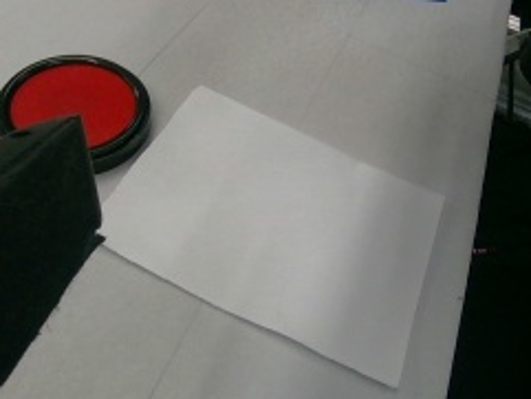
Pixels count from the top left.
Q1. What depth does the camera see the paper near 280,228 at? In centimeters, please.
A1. 22.5 cm.

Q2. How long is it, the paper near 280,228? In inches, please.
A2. 5.8 in.

